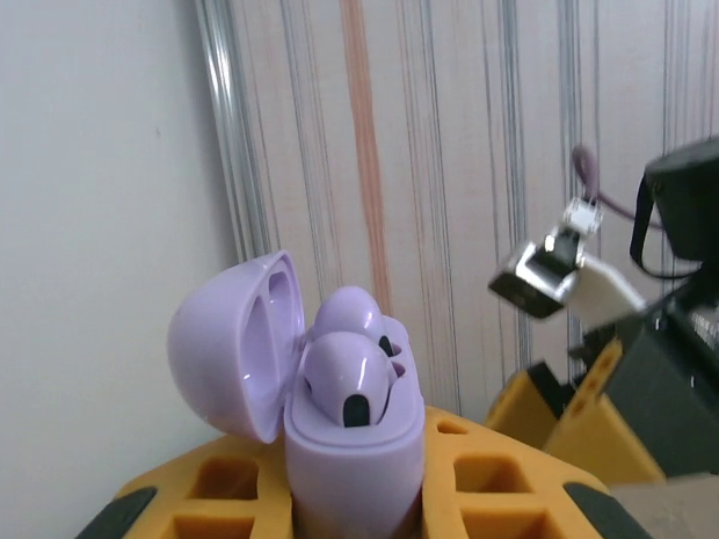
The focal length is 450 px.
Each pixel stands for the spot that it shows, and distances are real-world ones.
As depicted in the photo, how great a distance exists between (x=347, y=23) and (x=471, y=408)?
2.142ft

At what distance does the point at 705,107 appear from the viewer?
54.8 cm

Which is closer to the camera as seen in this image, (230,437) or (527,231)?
(230,437)

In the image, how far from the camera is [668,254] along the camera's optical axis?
0.597m

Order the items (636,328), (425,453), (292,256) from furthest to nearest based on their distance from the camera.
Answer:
(292,256) → (636,328) → (425,453)

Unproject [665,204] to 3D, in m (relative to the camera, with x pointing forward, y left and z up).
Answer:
(0.259, -0.174, 0.037)

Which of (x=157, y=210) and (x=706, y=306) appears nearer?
(x=706, y=306)

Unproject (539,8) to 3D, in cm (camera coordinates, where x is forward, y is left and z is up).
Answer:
(59.2, -23.8, 34.4)

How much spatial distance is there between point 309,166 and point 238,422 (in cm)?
74.9

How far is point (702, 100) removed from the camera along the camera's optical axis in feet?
1.798

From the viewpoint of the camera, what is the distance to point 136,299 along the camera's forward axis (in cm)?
70.3

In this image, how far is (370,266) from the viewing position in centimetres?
77.7

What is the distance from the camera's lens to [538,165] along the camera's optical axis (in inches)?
25.08

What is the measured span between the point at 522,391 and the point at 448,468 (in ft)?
0.842

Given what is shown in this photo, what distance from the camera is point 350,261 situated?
790 mm

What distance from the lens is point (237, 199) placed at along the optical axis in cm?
82.2

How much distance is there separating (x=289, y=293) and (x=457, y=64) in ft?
2.144

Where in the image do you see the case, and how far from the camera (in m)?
(351, 454), 0.055 m
